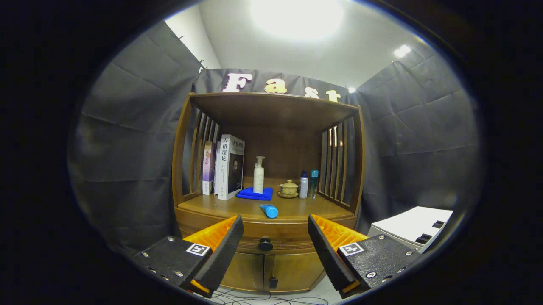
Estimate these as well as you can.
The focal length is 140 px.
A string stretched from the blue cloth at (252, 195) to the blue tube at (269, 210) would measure 0.199 m.
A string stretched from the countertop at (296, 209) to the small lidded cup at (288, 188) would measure 0.149 m.
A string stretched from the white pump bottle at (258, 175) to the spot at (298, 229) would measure 0.323 m.
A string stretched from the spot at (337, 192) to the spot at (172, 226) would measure 1.163 m.
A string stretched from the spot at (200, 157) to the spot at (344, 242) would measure 0.532 m.
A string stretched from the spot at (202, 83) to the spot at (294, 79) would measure 1.048 m.
